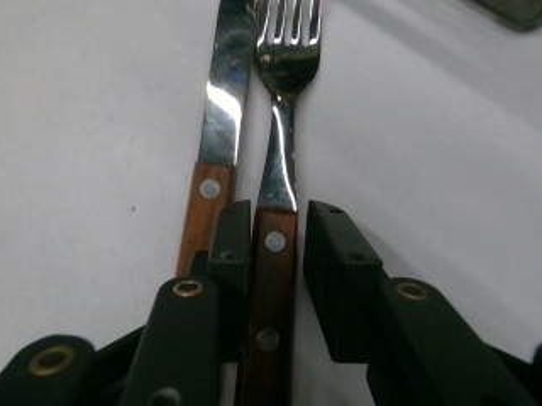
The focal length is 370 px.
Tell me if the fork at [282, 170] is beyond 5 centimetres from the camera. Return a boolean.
true

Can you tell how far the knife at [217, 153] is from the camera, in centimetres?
12 centimetres

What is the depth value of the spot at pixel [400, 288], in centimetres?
7 centimetres

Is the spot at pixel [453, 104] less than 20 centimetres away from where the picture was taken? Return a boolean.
true

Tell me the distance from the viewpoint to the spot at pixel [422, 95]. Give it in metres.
0.13 metres

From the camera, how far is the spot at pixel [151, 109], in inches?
5 inches

